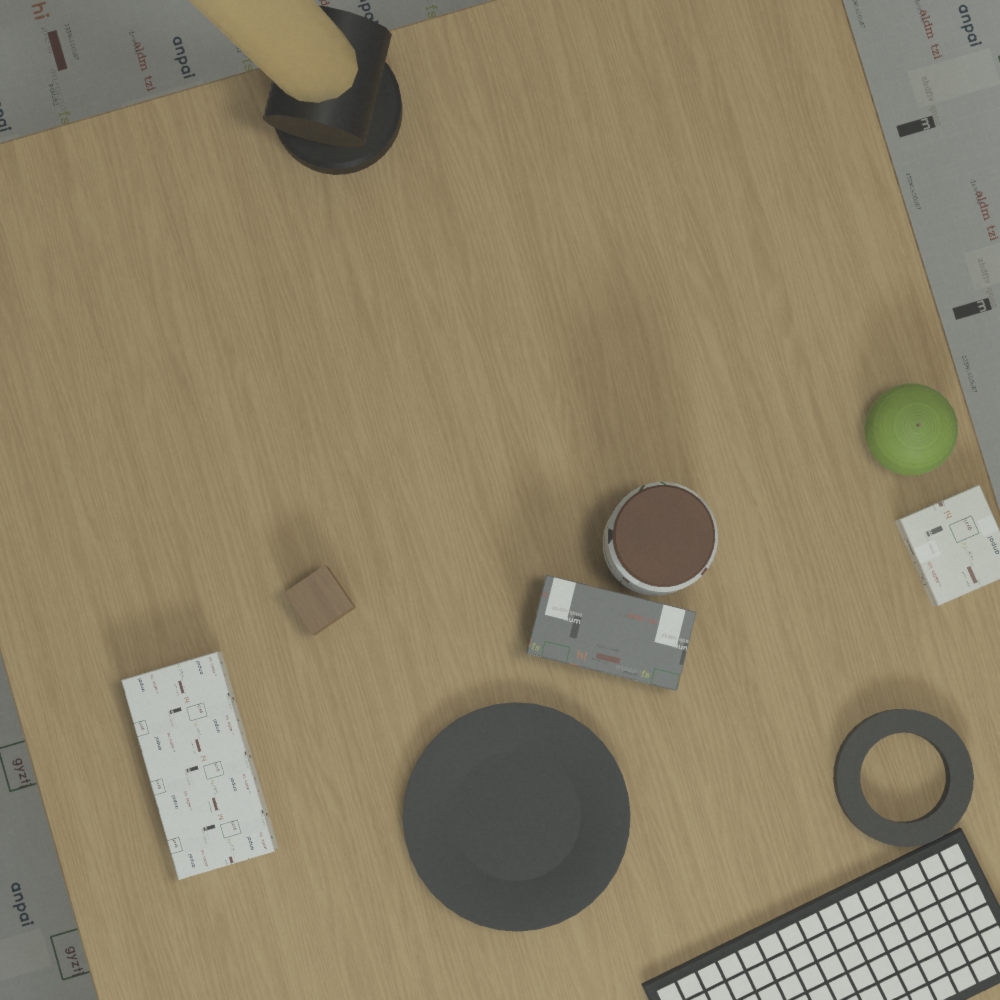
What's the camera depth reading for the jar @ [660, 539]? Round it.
2.1 m
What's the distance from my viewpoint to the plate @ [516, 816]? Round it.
2.2 m
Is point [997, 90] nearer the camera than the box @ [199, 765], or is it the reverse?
The box @ [199, 765]
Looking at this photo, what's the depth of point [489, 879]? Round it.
2.2 m
